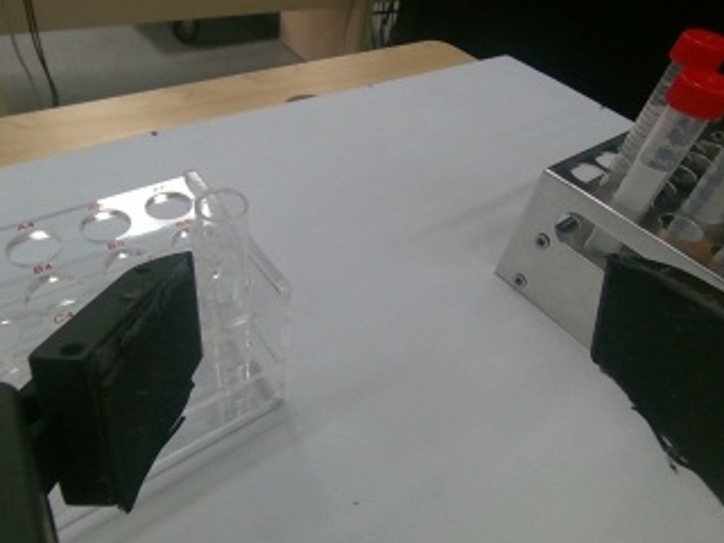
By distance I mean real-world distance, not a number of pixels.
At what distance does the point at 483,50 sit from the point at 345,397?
120.2 cm

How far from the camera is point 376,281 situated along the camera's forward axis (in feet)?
0.906

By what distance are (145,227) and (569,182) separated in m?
0.191

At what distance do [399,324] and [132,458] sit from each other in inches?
7.65

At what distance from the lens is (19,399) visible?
59mm

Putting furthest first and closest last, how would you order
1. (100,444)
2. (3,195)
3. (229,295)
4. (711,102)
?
(3,195) → (711,102) → (229,295) → (100,444)

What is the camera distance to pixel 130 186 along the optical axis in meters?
0.303

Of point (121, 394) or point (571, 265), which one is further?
point (571, 265)

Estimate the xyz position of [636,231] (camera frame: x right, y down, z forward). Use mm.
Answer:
(122, -18, 221)

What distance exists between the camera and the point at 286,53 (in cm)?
216.1

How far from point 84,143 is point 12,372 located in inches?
11.25

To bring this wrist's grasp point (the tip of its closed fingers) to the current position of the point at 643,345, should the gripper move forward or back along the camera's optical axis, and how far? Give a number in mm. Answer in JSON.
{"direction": "back", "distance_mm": 25}

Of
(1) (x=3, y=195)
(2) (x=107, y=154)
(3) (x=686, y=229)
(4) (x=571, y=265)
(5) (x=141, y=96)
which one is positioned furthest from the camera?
(5) (x=141, y=96)

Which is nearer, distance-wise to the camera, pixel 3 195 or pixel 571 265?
pixel 571 265

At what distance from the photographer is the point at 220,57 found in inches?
79.99

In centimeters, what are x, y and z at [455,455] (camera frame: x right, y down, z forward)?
(4.0, 7.8, 21.0)

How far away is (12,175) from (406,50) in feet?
1.430

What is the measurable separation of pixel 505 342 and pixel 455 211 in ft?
0.354

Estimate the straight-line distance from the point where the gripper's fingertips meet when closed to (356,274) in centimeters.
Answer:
16.6

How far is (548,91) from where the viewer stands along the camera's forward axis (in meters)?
0.496

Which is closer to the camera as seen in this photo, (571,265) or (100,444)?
(100,444)

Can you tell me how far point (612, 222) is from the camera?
0.228 meters

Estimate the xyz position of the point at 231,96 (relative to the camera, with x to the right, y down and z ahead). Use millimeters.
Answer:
(-119, -160, 444)

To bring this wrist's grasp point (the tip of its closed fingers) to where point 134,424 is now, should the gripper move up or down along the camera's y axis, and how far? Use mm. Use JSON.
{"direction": "down", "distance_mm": 20}

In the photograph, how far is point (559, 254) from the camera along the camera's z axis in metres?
0.256

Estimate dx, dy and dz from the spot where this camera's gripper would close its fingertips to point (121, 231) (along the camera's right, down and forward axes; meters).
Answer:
(-0.094, -0.016, 0.063)

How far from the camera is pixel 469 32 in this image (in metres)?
1.235
